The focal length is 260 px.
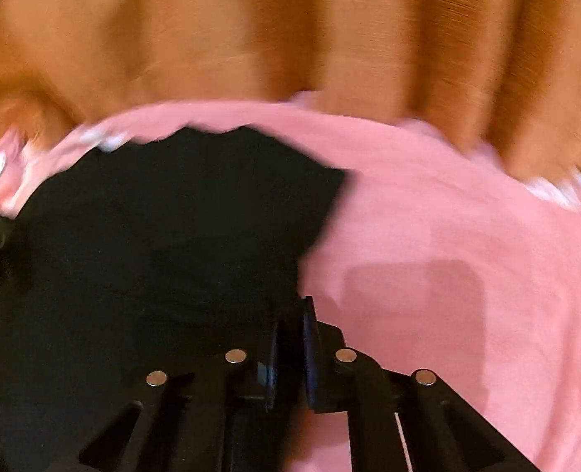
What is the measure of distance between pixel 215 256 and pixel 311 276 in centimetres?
5.7

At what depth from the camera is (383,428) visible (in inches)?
1.80

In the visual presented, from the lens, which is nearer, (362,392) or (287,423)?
(362,392)

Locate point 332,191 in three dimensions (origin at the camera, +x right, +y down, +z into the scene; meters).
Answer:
(0.028, -0.029, 0.168)

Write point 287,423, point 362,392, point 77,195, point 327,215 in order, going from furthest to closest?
1. point 77,195
2. point 327,215
3. point 287,423
4. point 362,392

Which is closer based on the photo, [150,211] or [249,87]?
[150,211]

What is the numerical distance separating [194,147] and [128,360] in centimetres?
17.7

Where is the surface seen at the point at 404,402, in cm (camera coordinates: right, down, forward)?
(3.6, 5.2, 6.2)

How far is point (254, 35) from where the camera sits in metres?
0.18

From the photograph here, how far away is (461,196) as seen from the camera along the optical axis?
16.0cm

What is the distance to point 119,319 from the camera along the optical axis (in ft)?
0.42

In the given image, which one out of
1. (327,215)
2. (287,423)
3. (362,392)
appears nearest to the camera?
(362,392)

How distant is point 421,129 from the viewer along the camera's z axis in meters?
0.20

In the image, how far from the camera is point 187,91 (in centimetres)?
24.1

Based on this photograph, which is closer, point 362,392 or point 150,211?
point 362,392

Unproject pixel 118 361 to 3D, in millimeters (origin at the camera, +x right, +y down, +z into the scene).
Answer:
(-102, 73, 113)

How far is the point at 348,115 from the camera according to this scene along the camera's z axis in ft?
0.69

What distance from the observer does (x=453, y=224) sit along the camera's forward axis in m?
0.15

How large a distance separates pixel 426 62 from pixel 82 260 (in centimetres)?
32.9

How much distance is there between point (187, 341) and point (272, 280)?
0.190 ft

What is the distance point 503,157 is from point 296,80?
0.734 feet

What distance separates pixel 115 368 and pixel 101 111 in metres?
0.33

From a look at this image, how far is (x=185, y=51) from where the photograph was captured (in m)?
0.20
